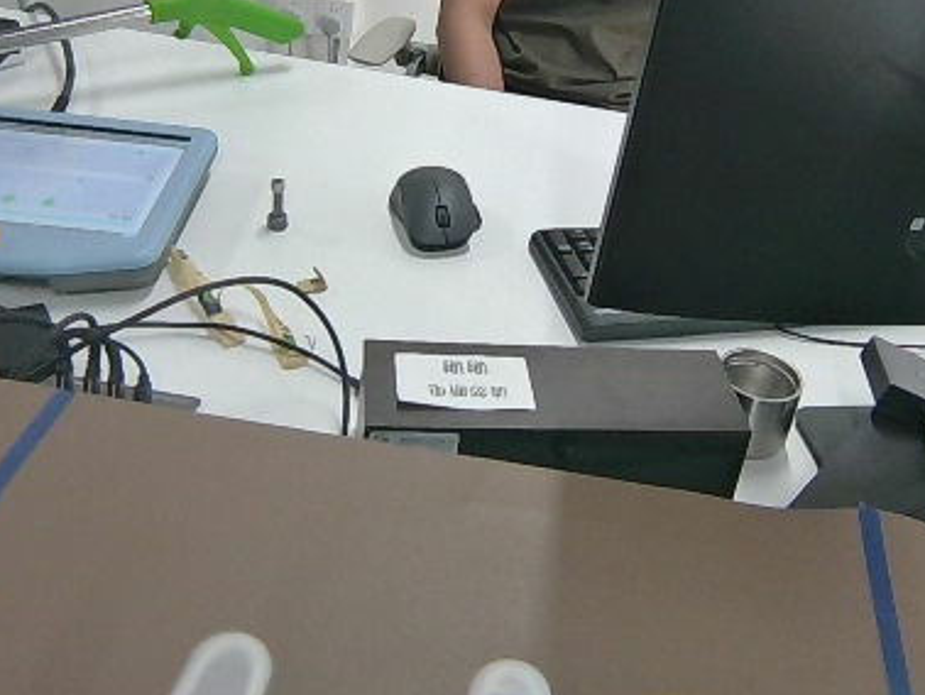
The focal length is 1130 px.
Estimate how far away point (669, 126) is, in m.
0.576
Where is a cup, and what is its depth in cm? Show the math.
Pixel: (767, 382)
Edge pixels: (756, 352), (781, 446)
Span in the image = √((781 - 756)² + (446 - 352)²) = 97 px
True span ≈ 6.5 cm
Depth = focal length · true span / span in the image = 1130 · 6.5 / 97 = 75.7 cm
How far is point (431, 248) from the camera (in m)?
0.909
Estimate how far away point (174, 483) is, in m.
0.512
